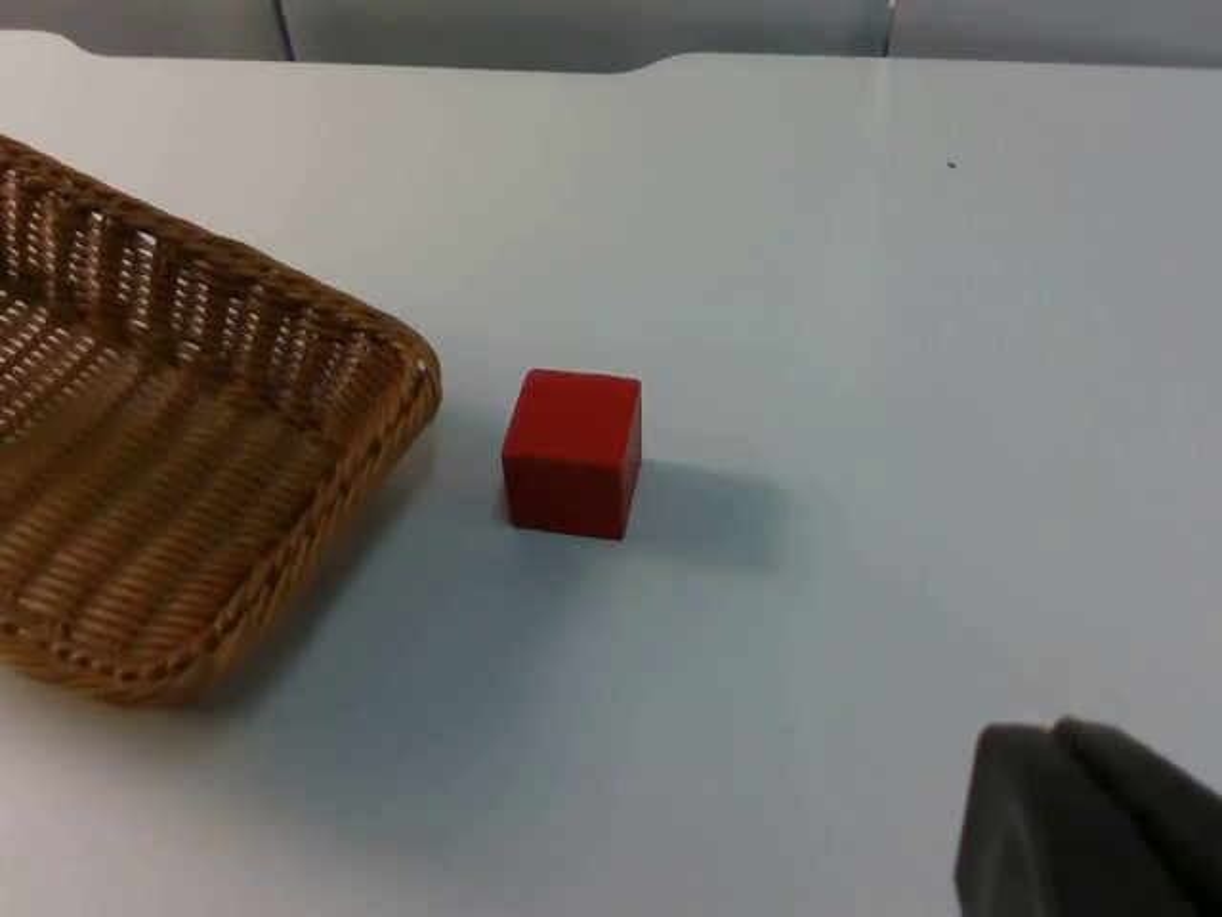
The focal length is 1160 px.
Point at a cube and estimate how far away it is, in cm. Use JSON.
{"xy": [573, 451], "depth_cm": 46.1}
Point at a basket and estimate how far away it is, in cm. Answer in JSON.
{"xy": [287, 554], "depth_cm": 44.1}
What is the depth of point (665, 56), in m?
0.783
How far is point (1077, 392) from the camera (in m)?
0.547
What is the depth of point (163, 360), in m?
0.547
